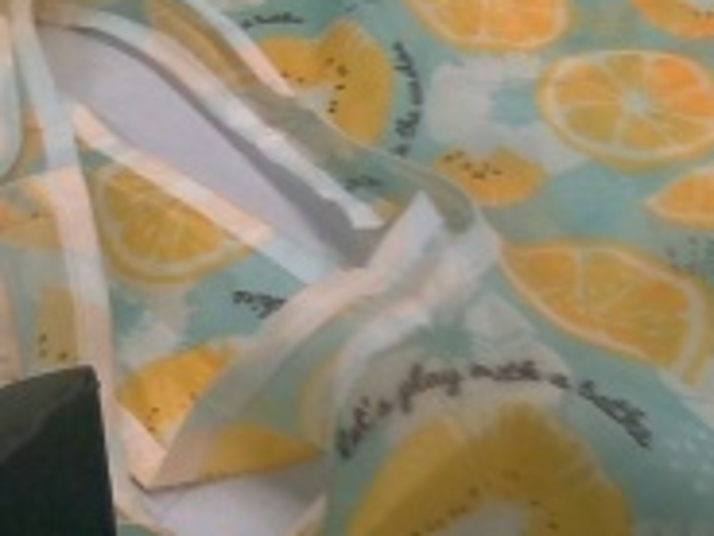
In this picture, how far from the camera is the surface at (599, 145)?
20 cm
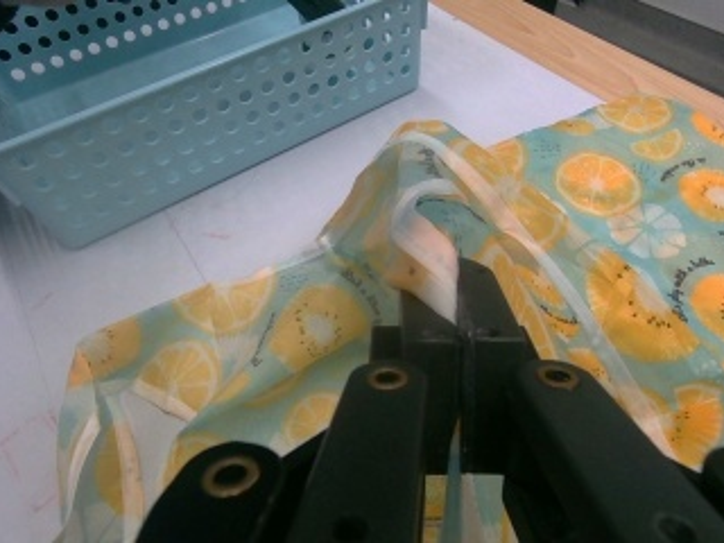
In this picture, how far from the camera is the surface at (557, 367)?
7 cm
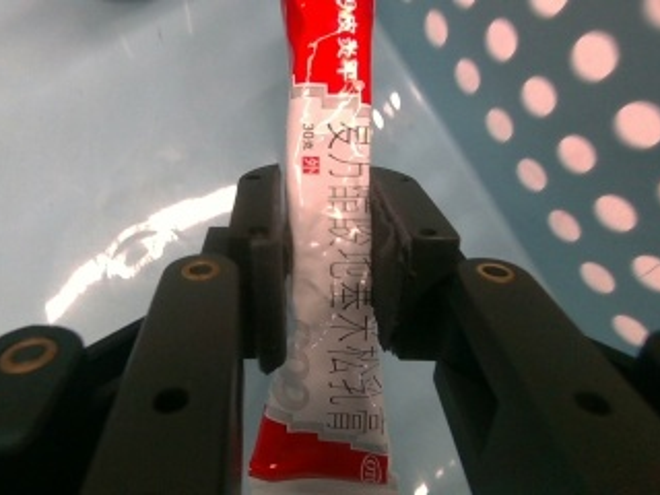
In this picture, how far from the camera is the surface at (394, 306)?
8 cm
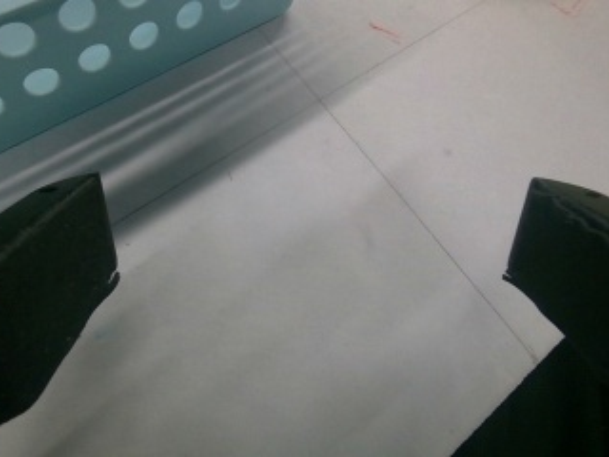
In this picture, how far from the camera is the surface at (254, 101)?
14 cm
